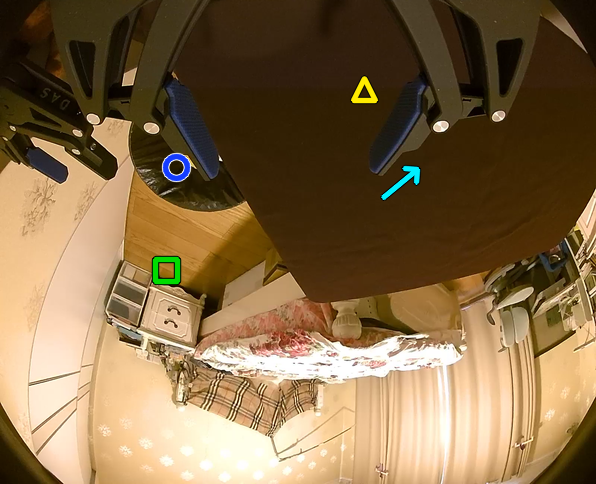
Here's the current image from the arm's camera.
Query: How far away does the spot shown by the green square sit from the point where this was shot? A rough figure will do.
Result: 1675 mm
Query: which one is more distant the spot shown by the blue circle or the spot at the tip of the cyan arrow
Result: The spot shown by the blue circle
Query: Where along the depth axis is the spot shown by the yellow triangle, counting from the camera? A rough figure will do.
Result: 157 mm
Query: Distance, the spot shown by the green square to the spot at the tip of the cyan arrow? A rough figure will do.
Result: 1937 mm
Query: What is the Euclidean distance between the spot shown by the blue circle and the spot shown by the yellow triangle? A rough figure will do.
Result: 411 mm
